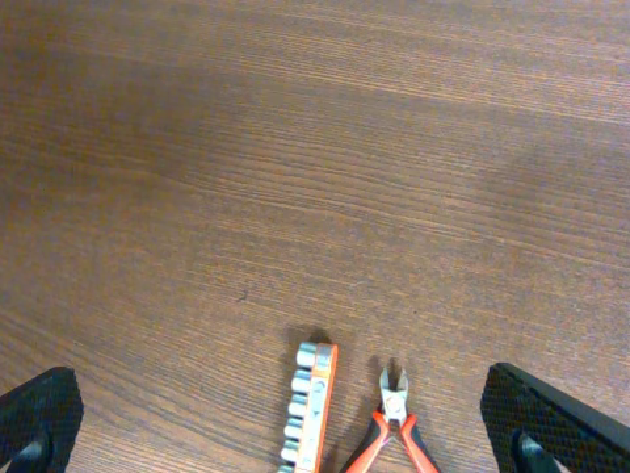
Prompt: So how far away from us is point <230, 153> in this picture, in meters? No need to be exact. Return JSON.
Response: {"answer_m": 0.32}

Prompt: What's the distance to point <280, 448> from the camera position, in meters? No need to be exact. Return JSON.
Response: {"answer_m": 0.26}

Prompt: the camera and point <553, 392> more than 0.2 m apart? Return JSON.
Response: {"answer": false}

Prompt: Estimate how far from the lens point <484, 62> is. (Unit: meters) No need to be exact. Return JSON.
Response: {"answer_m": 0.33}

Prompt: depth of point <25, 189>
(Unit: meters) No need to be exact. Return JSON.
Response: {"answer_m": 0.33}

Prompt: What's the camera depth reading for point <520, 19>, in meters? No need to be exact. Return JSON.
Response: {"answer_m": 0.34}

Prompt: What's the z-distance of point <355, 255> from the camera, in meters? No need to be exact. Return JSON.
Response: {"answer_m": 0.29}

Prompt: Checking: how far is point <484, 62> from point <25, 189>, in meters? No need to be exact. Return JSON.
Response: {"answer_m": 0.37}

